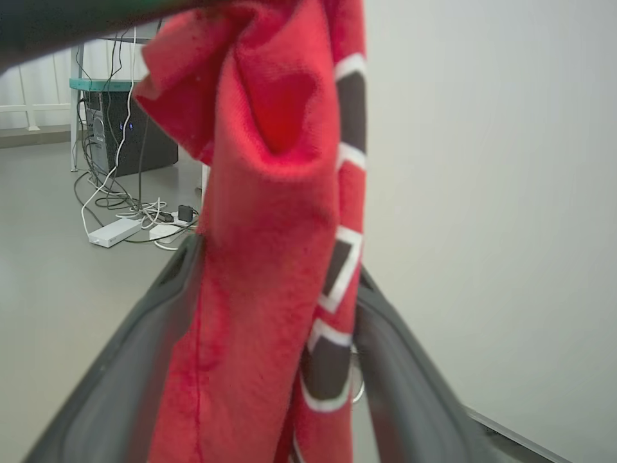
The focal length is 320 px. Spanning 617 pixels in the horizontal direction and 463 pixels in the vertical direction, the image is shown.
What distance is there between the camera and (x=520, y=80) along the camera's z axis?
47.7 cm

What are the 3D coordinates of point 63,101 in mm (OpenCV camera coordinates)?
(-1867, -997, 2146)

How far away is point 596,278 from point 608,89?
0.27 meters

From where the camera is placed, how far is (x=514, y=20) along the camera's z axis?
45.7cm

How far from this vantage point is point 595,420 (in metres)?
0.56

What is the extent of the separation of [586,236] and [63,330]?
1077 mm

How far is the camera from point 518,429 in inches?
24.89

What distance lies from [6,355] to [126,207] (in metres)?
0.87

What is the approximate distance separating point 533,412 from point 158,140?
6.937ft

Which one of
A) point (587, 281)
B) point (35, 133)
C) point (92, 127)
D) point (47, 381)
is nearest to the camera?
point (587, 281)

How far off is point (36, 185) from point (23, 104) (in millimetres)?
1053

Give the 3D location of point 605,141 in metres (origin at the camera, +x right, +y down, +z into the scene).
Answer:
(0.398, -0.121, 0.452)

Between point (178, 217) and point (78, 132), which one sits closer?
point (178, 217)

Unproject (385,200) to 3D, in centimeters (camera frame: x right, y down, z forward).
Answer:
(14.4, -5.9, 62.8)

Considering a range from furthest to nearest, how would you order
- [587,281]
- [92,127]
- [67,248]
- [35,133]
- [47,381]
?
[35,133], [92,127], [67,248], [47,381], [587,281]

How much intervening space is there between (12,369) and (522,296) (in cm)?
102.7

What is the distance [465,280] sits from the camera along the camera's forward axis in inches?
23.62

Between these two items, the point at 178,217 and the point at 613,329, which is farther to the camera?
the point at 178,217

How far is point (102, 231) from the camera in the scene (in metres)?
1.11

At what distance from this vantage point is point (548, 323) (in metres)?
0.56

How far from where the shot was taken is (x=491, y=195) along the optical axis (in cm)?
54.0

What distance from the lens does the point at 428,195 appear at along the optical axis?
1.925 ft

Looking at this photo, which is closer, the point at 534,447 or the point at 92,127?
the point at 534,447
